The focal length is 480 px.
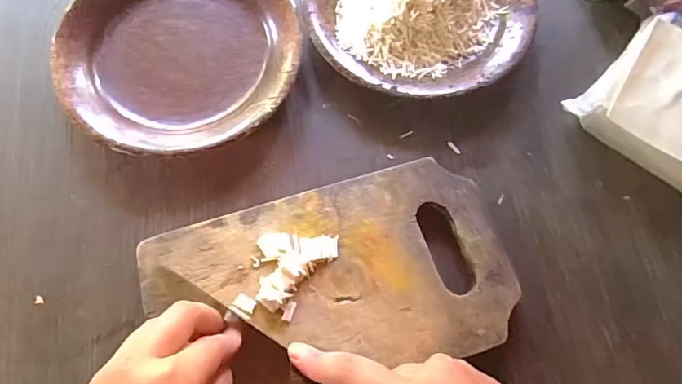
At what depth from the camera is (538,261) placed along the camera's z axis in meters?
0.354

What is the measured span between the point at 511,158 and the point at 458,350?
0.492ft

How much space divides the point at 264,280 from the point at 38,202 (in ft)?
0.603

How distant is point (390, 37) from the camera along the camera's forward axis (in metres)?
0.374

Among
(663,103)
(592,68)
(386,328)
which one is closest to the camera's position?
(386,328)

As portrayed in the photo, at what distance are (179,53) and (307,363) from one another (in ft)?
0.859

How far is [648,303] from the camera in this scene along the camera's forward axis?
35.2 cm

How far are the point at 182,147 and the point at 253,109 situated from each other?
0.194 ft

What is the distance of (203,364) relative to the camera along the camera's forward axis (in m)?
0.246

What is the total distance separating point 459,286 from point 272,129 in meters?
0.181

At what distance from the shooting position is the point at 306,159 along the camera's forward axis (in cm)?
37.0

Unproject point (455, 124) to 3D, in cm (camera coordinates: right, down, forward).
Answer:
(9.0, -5.5, 38.4)

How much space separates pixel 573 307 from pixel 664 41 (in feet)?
0.692

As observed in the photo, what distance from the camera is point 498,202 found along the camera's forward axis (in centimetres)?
36.5

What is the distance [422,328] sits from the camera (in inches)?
12.55

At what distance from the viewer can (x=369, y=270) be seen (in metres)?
0.327

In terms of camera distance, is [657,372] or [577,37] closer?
[657,372]

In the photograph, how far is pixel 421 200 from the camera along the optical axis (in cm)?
34.4

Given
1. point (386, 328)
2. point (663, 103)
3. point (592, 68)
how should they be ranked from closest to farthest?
1. point (386, 328)
2. point (663, 103)
3. point (592, 68)

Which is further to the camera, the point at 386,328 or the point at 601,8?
the point at 601,8

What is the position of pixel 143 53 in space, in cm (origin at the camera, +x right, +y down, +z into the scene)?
(-16.2, -11.4, 38.0)

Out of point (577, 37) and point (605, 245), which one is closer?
point (605, 245)

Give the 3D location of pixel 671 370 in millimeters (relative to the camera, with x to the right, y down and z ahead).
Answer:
(216, 115, 340)
